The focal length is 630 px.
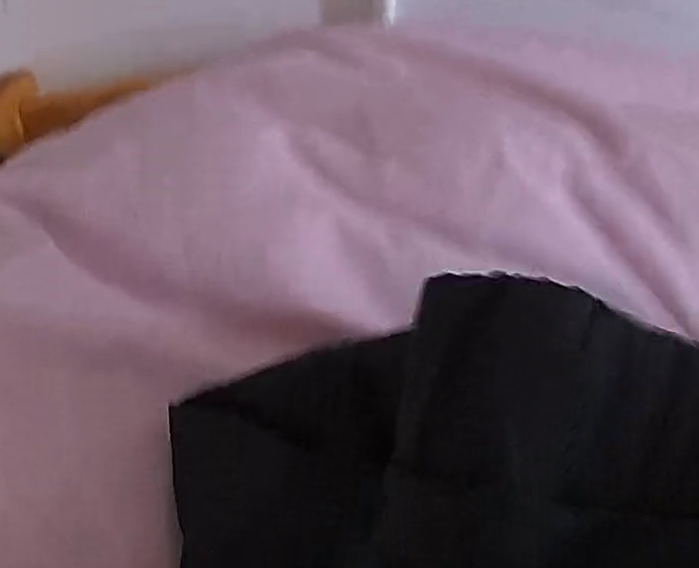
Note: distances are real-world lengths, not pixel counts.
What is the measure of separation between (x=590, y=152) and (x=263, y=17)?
281mm

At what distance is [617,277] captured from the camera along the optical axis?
24.8 cm

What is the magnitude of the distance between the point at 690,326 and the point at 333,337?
154 mm

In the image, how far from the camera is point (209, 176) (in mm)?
259

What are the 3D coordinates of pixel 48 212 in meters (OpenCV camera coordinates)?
(-0.134, -0.036, 0.257)

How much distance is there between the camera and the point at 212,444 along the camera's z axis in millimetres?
172

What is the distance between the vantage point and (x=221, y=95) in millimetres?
300

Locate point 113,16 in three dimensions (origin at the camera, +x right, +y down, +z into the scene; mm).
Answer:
(-195, -216, 447)

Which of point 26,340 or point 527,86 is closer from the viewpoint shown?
point 26,340

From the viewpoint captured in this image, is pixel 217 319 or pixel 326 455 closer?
pixel 326 455

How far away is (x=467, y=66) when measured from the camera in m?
0.32

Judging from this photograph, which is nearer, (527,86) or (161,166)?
(161,166)

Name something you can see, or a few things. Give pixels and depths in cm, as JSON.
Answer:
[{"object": "pink bedsheet", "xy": [388, 212], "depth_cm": 25.1}]

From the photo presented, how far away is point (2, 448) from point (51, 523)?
1.25 inches

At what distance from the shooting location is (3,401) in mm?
183

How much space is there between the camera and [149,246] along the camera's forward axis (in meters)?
0.24

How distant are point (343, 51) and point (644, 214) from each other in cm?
18.2

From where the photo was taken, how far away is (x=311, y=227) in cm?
24.4
